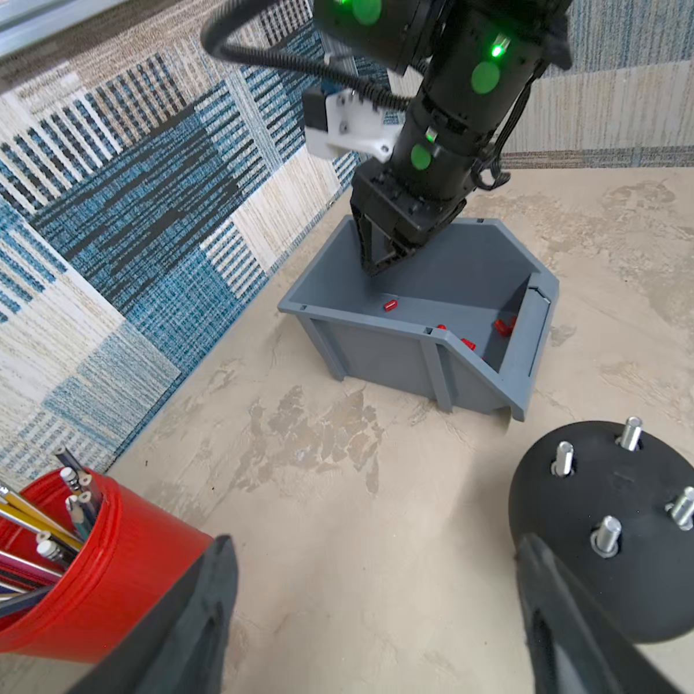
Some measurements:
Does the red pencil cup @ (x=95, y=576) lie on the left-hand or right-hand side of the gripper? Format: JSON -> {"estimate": "left"}
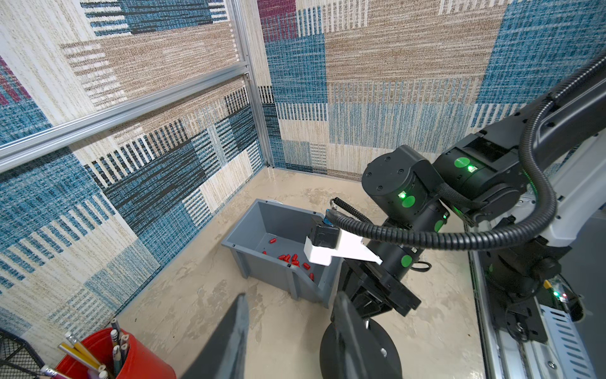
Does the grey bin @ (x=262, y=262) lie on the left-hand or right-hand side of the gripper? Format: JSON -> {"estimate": "left"}
